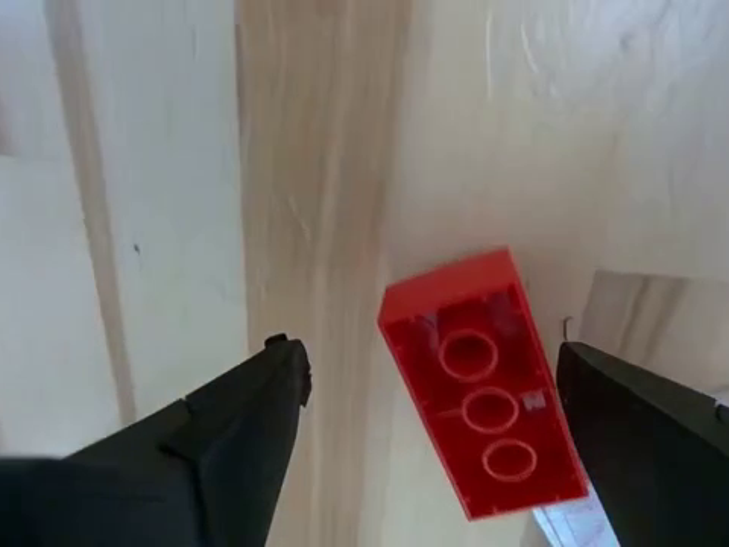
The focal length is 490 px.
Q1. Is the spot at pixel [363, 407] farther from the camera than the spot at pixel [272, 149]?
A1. Yes.

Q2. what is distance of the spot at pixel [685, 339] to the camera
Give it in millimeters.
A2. Approx. 122 millimeters.

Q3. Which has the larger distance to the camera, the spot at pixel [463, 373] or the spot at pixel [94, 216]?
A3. The spot at pixel [94, 216].

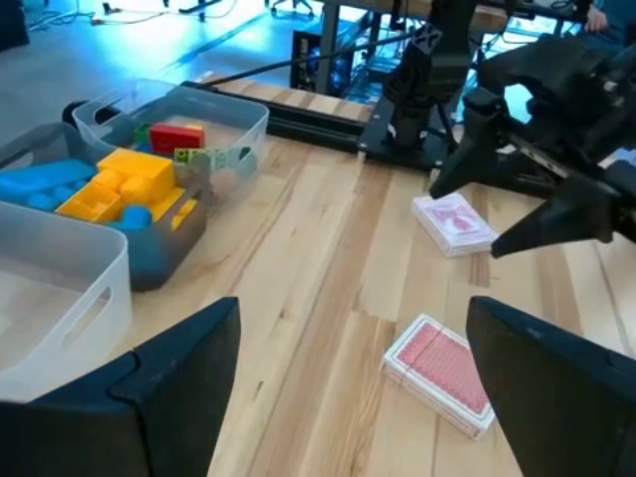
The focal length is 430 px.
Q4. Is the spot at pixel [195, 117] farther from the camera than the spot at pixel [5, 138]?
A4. No.

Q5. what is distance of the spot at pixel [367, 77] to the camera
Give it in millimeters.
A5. Approx. 2601 millimeters.

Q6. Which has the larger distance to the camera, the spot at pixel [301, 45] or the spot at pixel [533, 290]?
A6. The spot at pixel [301, 45].

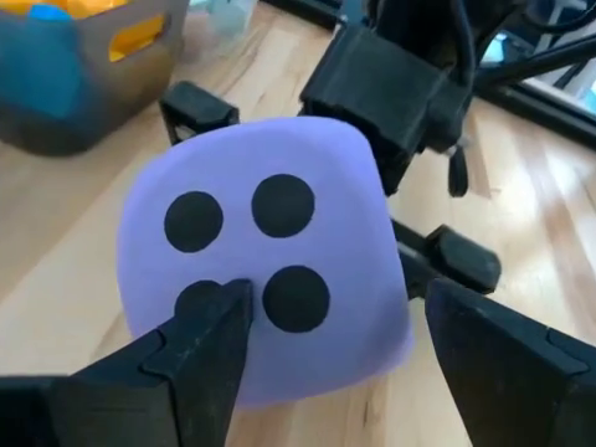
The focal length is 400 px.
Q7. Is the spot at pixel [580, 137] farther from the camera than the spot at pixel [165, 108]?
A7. Yes.

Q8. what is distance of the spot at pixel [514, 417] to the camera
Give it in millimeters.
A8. Approx. 69 millimeters.

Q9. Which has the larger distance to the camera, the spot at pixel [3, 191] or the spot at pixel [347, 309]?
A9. The spot at pixel [3, 191].

